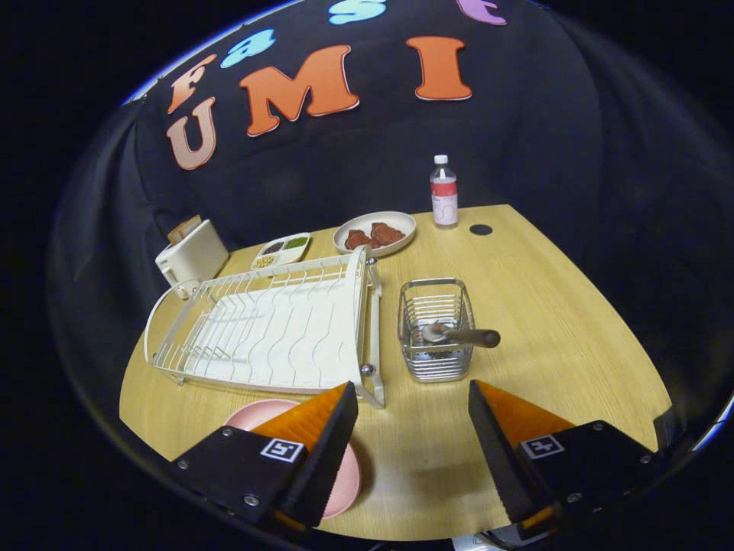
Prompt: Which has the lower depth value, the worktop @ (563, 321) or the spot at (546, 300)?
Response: the worktop @ (563, 321)

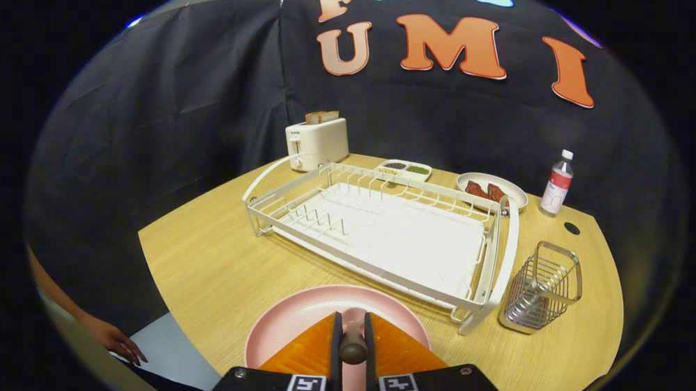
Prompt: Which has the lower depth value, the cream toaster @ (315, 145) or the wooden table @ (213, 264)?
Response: the wooden table

